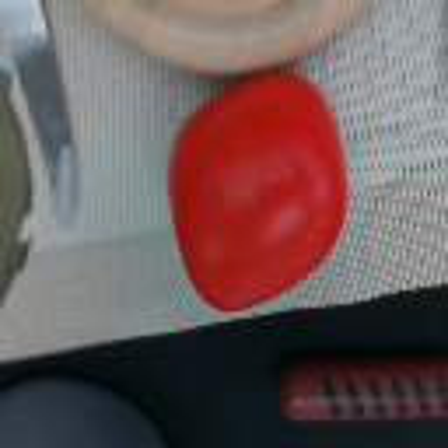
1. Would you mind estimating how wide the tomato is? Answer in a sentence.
That'd be about 5.4 centimeters.
